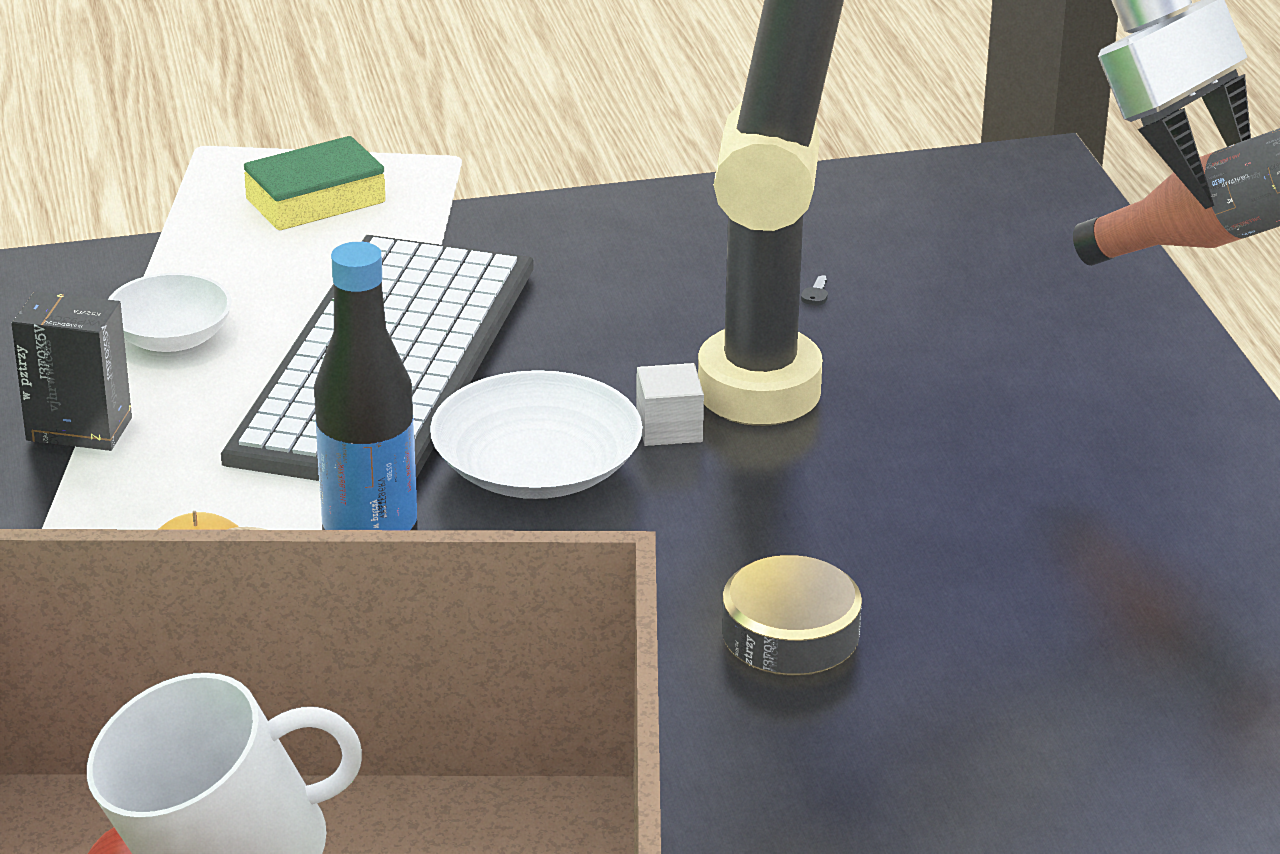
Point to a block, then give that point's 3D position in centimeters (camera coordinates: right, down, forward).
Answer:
[670,404], at (2.0, -1.5, 203.0)

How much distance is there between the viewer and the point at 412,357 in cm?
210.2

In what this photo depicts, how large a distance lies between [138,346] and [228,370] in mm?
67

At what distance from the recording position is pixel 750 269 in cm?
202.0

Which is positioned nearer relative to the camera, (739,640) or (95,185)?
(739,640)

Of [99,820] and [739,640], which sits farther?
[739,640]

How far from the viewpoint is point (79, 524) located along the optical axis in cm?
196.1

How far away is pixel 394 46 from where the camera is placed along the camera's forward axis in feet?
13.781

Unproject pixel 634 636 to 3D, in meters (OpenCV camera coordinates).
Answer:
(-0.003, 0.118, 1.699)

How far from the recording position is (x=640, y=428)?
2.007 meters

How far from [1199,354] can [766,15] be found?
1.449 ft

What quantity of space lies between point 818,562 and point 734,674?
0.093m

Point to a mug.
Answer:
[194, 754]

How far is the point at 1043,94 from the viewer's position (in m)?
3.621

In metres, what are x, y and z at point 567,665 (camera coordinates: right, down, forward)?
(-0.041, 0.135, 1.710)

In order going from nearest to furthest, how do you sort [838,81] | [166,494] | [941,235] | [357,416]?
[357,416], [166,494], [941,235], [838,81]

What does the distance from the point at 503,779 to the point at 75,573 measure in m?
0.275

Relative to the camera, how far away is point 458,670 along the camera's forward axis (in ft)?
5.614

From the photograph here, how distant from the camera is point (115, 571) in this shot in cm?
167.2
